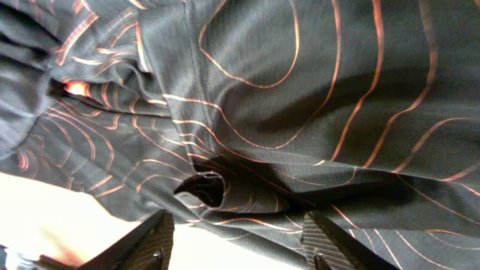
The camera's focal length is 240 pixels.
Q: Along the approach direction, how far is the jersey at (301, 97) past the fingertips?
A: approx. 2.6 centimeters
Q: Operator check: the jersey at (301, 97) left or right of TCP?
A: right
